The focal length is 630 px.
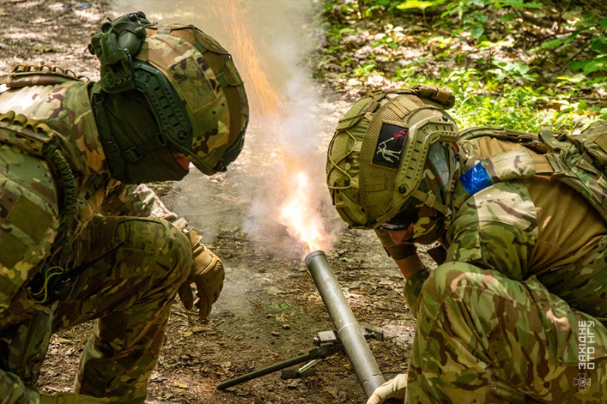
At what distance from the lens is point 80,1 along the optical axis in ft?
38.9

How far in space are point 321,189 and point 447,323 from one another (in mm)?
3493

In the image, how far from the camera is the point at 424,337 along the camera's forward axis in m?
2.67

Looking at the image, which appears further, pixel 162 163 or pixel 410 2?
pixel 410 2

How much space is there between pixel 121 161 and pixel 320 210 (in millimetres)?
3063

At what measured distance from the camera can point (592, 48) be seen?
312 inches

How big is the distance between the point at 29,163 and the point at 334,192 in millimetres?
1291

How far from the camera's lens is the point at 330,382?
3.88 metres

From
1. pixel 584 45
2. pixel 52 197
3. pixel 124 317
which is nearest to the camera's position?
pixel 52 197

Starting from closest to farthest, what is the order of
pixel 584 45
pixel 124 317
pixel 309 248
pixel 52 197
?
1. pixel 52 197
2. pixel 124 317
3. pixel 309 248
4. pixel 584 45

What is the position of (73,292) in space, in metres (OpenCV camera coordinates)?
(-1.13, 0.44, 3.11)

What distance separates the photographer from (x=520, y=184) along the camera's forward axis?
2727 mm

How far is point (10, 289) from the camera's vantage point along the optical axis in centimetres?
246

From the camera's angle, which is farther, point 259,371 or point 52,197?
point 259,371

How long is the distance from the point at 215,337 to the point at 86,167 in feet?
5.94

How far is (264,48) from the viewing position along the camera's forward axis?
9383mm

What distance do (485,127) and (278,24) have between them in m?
7.57

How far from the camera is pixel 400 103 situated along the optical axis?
2.85m

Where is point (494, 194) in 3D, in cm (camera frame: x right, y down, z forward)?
(81, -3, 269)

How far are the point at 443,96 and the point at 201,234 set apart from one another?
296 cm

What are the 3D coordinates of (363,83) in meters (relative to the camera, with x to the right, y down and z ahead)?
(0.79, -1.57, 8.36)

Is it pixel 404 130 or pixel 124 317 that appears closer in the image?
pixel 404 130

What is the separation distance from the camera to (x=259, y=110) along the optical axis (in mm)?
7824
